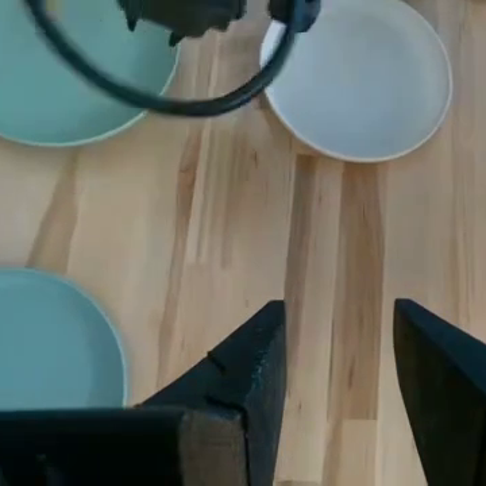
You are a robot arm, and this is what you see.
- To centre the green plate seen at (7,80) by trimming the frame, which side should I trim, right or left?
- right
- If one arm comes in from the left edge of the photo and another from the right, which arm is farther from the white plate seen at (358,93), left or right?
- left
